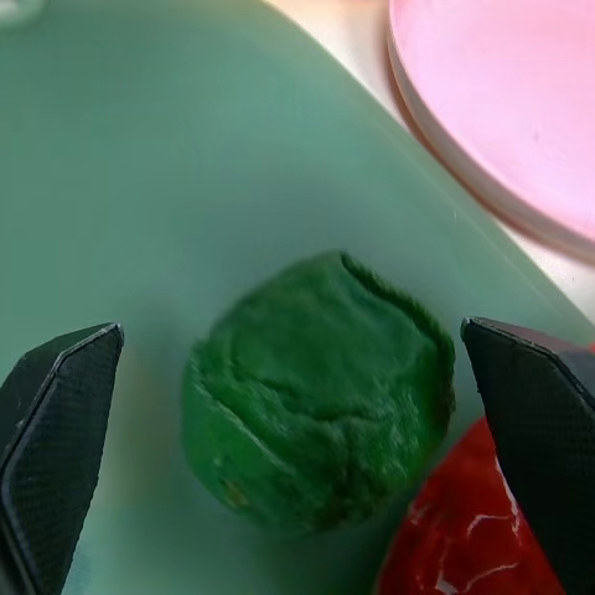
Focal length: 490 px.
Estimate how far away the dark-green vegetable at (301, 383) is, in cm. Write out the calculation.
True size: about 5.1 cm
Edges: (228, 310), (408, 490)
Apparent size = sqrt((408 - 228)^2 + (490 - 310)^2) = 255 px
Depth = focal length * true size / apparent size = 490 * 5.1 / 255 = 9.8 cm
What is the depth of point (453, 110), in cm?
20.7
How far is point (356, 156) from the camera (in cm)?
18.7
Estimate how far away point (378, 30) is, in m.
0.220
